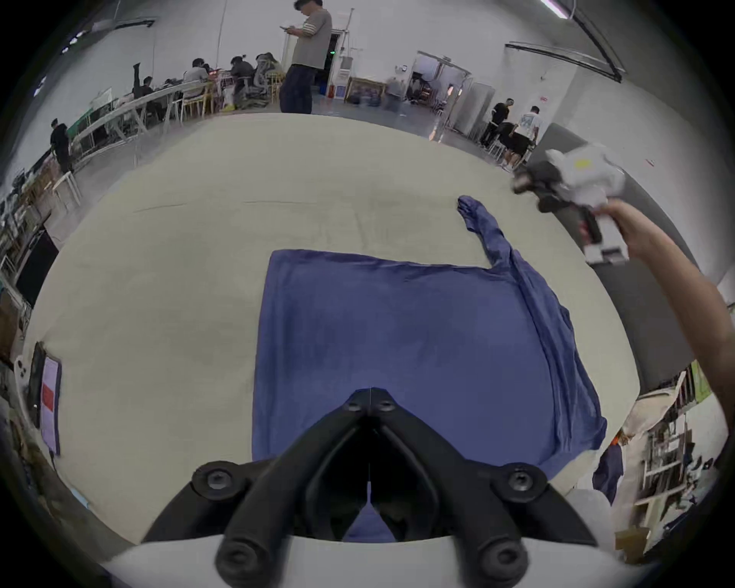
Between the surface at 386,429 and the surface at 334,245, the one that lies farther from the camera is the surface at 334,245.
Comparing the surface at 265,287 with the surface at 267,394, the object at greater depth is the surface at 265,287.
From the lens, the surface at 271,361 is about 20.6 centimetres away.
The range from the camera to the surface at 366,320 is 26.4 centimetres.
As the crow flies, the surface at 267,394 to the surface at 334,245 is 22.5 centimetres.
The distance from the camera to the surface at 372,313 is 27.1 centimetres.
